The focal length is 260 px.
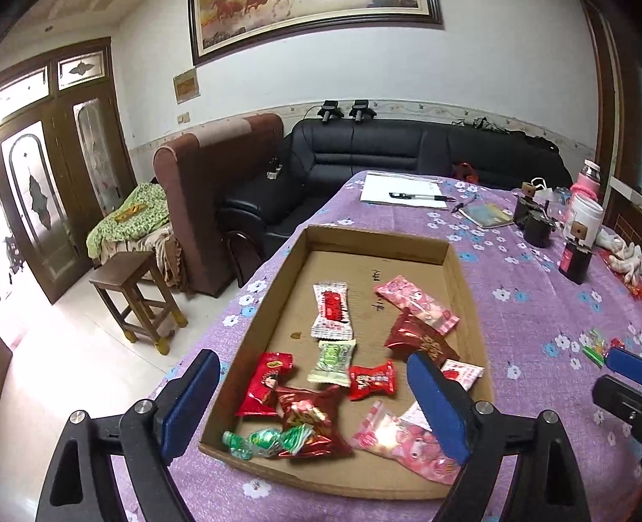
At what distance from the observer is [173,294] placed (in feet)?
4.99

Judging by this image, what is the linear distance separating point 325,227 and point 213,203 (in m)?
1.11

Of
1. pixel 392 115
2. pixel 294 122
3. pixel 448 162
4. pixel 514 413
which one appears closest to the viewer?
pixel 514 413

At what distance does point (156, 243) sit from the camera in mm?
1327

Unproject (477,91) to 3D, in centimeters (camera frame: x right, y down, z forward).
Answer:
(98.0, -108.1, 116.4)

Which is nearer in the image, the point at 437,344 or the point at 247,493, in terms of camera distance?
the point at 247,493

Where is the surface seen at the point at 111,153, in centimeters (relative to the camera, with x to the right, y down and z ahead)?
(-236.2, -128.7, 208.1)

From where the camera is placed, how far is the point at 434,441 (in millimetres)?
142

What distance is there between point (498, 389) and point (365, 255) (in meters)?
0.24

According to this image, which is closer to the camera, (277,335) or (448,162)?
(277,335)

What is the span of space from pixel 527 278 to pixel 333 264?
0.30 meters

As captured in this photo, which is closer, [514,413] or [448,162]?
[514,413]

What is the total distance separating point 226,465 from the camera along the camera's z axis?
0.15m

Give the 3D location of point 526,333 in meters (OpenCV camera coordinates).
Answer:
(0.243, 0.079, 0.229)

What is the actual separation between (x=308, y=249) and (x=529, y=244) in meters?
0.41

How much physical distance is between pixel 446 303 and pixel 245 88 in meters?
2.08

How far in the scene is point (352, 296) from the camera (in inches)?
11.67

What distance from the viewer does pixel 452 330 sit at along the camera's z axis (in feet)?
0.81

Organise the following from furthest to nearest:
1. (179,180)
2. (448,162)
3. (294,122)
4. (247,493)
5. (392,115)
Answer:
(294,122)
(392,115)
(448,162)
(179,180)
(247,493)

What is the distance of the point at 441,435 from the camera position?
0.07 m

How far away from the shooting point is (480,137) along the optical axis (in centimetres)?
118.8

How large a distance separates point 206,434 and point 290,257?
0.715 ft

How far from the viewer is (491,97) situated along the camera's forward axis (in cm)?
114.3
